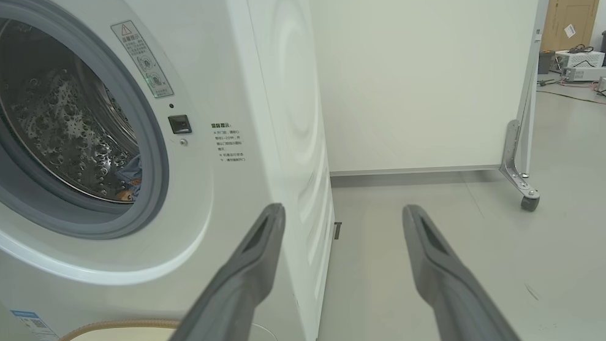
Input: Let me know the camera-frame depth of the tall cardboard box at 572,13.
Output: 210.1 centimeters
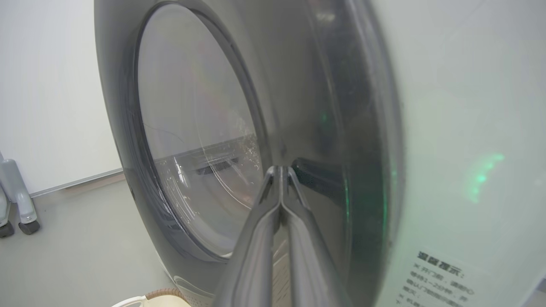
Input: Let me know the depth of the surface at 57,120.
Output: 80.7 centimeters
